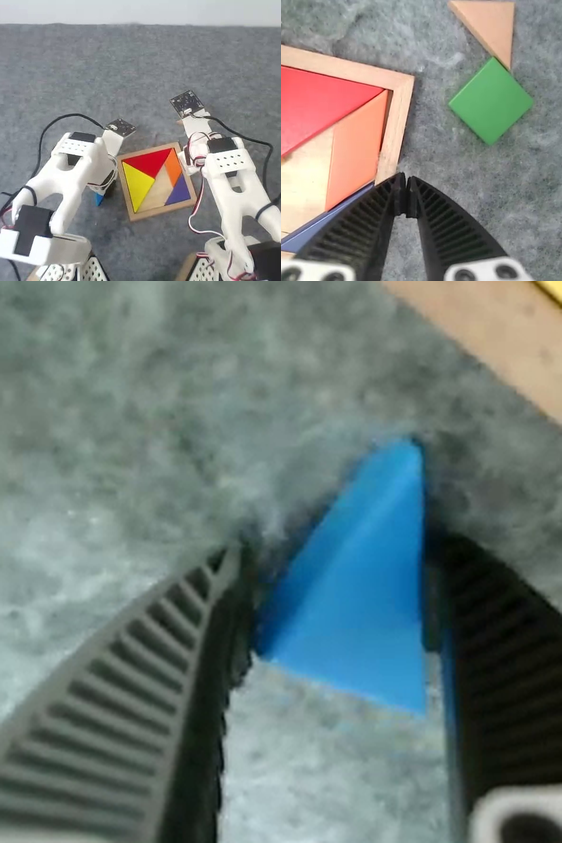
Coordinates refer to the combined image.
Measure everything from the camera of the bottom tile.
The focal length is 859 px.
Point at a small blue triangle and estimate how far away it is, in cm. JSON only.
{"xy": [356, 585], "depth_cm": 11.3}
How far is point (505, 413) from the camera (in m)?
0.11
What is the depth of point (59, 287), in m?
0.10
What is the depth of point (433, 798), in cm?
15.2
